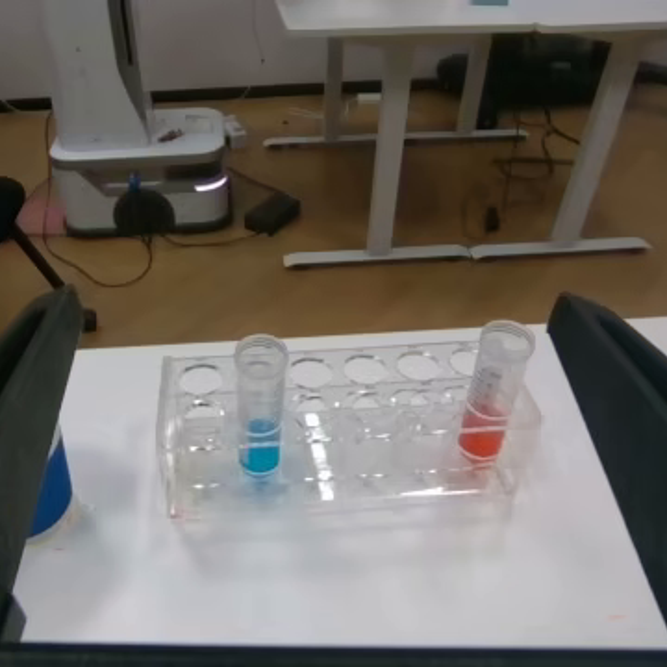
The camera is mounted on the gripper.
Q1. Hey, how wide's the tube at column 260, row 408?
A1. 2.9 centimetres

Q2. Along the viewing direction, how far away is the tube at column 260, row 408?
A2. 35.3 centimetres

